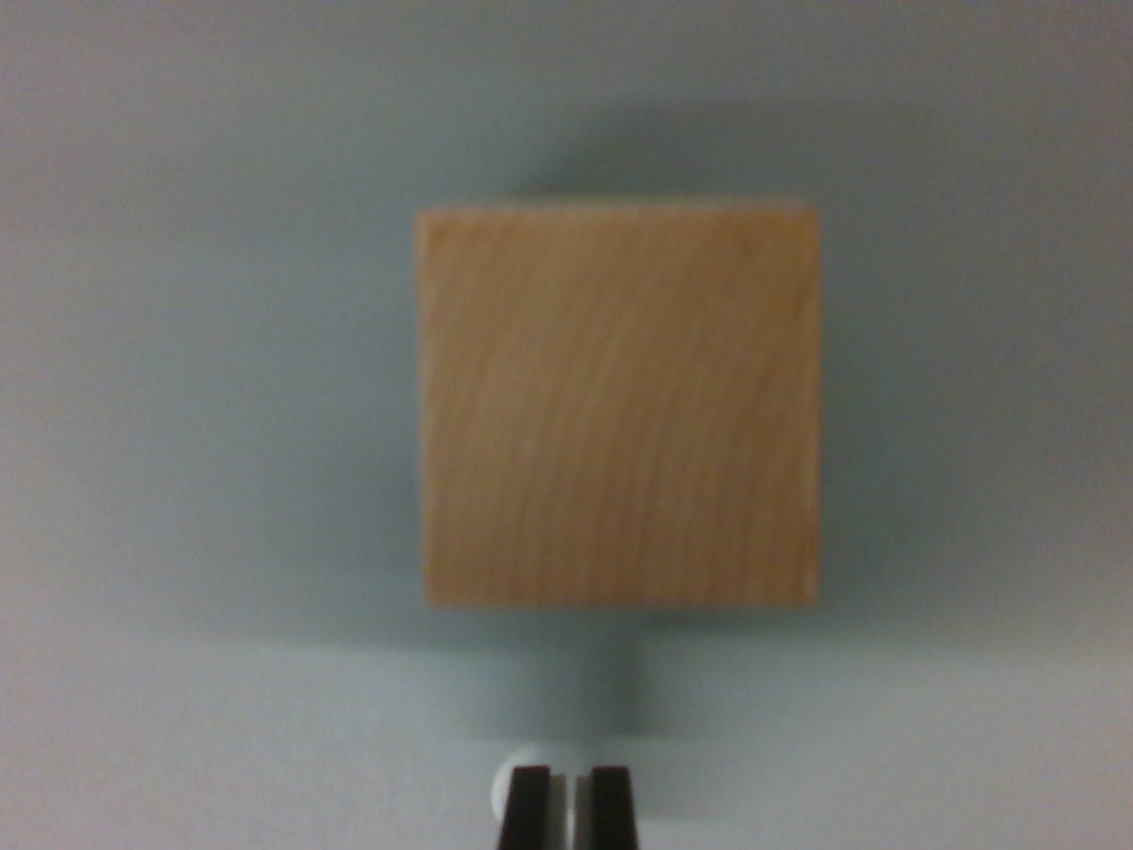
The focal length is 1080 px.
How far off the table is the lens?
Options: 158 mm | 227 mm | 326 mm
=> 158 mm
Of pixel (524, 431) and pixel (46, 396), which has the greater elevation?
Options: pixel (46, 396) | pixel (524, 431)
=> pixel (524, 431)
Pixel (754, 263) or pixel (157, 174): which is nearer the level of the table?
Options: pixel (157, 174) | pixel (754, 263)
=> pixel (157, 174)
